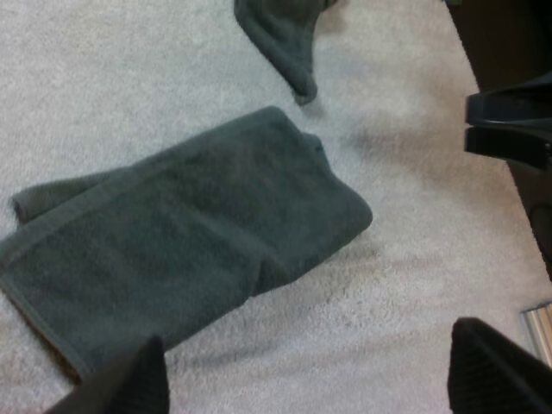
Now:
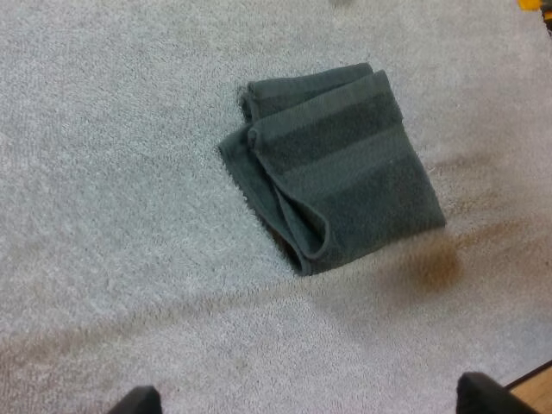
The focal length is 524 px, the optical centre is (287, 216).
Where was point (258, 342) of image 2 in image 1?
out of view
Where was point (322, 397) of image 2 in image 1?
out of view
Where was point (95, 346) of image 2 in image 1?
out of view
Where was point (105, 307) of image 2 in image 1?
out of view
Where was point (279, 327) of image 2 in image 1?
out of view
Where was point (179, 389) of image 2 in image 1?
out of view
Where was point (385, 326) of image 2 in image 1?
out of view
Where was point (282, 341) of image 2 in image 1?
out of view
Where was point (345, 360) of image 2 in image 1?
out of view
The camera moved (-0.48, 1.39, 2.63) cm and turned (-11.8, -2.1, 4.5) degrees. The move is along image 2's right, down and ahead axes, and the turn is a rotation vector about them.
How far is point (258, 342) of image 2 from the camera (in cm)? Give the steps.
Same point in image 1: out of view, so can't triangulate
Estimated depth ~ 34.8 cm
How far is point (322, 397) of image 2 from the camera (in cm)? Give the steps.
Same point in image 1: out of view, so can't triangulate
Estimated depth ~ 35.9 cm
